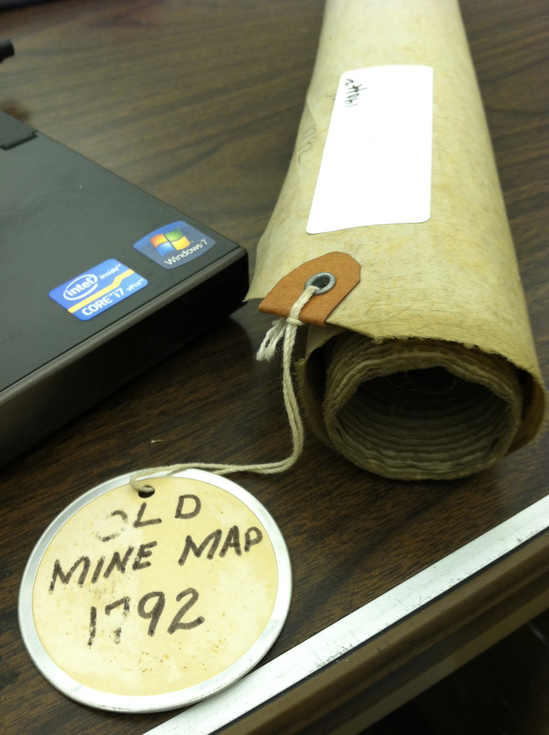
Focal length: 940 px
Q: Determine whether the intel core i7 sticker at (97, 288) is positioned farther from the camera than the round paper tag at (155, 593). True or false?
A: True.
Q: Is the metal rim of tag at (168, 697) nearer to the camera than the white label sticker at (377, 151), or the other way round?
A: The metal rim of tag.
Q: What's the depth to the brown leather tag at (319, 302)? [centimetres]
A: Approx. 18.0 cm.
